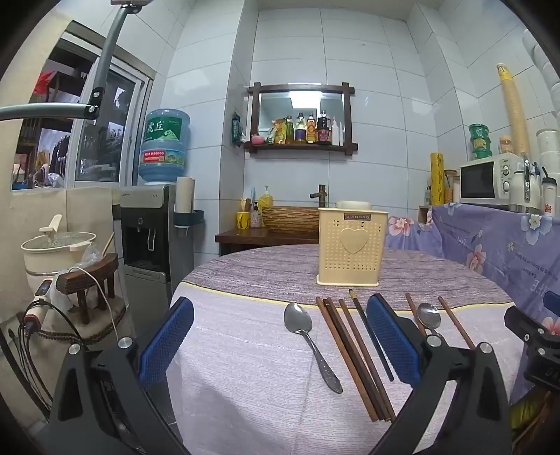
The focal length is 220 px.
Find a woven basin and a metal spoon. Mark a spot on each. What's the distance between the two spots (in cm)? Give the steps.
Woven basin: at (286, 218), depth ≈ 104.0 cm
Metal spoon: at (298, 321), depth ≈ 26.7 cm
Offset across the image ≈ 19.2 cm
Depth offset = 104.0 − 26.7 = 77.3 cm
Straight-line distance = √(offset across the image² + depth offset²) = √(19.2² + 77.3²) = 79.6 cm
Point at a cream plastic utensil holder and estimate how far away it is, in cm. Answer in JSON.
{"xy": [350, 236], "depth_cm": 39.9}
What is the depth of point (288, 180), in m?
1.433
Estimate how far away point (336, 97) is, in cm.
129.9
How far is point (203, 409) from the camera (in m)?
0.127
